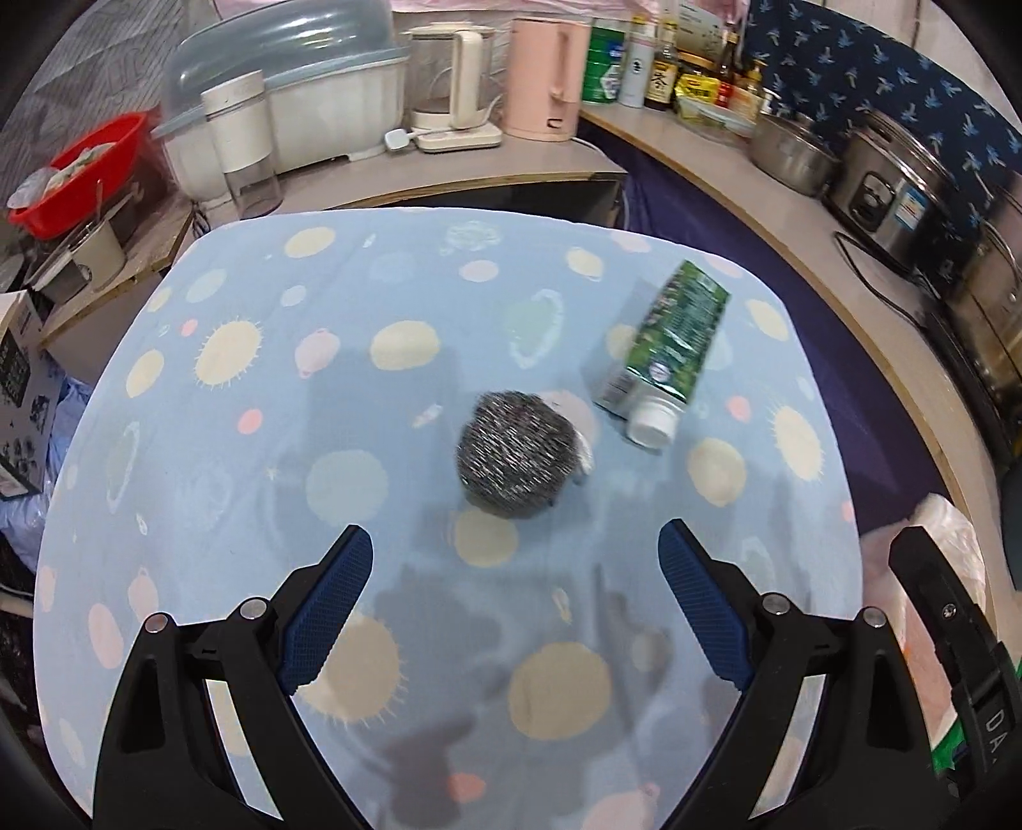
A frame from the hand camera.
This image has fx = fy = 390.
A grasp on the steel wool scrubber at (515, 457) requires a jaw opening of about 2.1 inches.
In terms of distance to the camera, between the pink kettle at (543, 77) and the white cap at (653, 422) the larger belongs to the pink kettle.
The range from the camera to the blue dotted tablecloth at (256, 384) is 9.0 inches.
